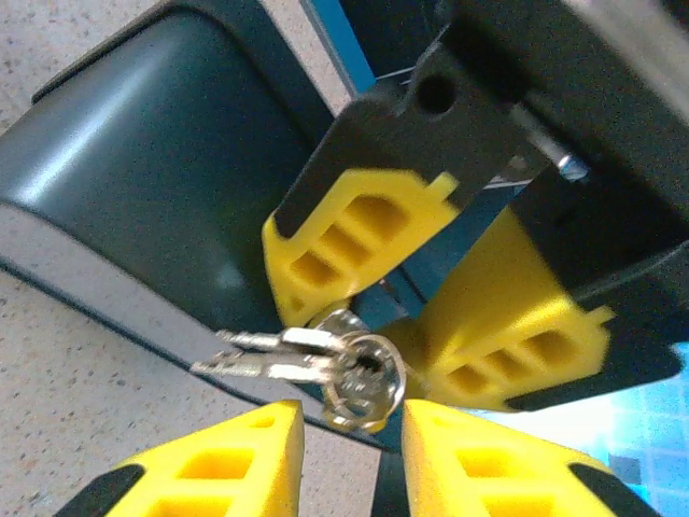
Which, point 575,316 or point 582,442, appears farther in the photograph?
point 582,442

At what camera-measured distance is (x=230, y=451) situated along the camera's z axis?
0.07 metres

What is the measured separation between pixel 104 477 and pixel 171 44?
0.293ft

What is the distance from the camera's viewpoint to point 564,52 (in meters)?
0.05

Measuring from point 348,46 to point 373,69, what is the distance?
0.219 ft

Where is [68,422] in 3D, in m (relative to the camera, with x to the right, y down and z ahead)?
(-0.146, 0.084, 0.219)

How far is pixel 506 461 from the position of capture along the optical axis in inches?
2.76

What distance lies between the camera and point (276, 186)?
122mm

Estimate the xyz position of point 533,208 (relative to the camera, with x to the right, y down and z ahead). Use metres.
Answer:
(0.048, -0.014, 0.107)

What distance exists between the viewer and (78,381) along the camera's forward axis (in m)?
0.22

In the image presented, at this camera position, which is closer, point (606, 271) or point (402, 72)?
point (606, 271)

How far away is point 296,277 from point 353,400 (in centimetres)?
3.0

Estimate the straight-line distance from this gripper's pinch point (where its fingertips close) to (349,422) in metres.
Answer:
0.001

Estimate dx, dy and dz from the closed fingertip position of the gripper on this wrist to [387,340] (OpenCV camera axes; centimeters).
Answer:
(0.8, -1.7, 0.1)

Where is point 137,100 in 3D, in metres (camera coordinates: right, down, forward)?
(-0.045, -0.035, 0.090)

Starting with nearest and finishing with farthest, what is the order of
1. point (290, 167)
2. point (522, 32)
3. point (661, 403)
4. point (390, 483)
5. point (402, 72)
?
point (522, 32), point (290, 167), point (661, 403), point (390, 483), point (402, 72)

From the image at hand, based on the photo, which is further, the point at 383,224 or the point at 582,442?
the point at 582,442

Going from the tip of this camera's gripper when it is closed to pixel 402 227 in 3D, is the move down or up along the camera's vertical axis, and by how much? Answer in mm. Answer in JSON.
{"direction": "up", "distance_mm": 41}

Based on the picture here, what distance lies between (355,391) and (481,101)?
2.51 inches

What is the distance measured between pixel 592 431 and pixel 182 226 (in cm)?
53.9

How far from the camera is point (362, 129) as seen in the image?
6.6 centimetres

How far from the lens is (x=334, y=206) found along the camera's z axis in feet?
0.26

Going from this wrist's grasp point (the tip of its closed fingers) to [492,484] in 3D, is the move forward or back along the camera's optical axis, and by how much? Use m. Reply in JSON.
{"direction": "back", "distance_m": 0.035}

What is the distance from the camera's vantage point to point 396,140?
0.07 m

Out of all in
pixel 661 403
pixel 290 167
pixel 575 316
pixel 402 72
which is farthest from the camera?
pixel 402 72

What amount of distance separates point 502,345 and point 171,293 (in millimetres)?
75

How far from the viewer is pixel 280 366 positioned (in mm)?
92
